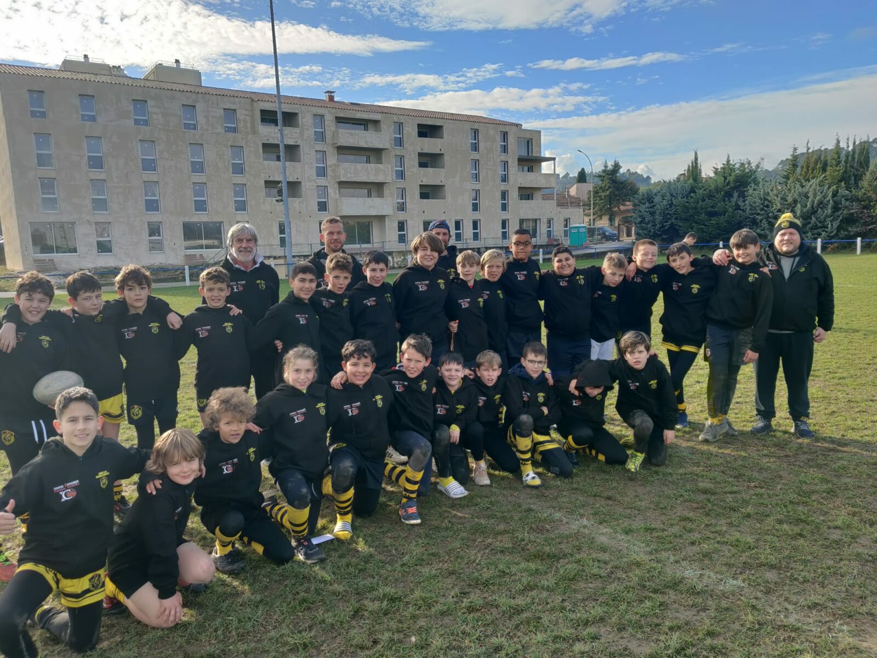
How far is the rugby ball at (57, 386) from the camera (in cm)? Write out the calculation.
Endpoints: (36, 400), (75, 372)
Physical size ≈ 33.0 cm
Size in the image = √((75 − 36)² + (400 − 372)²) = 48 px
Focal length ≈ 560 px
Depth = focal length × physical size / size in the image = 560 × 33.0 / 48 = 385.0 cm
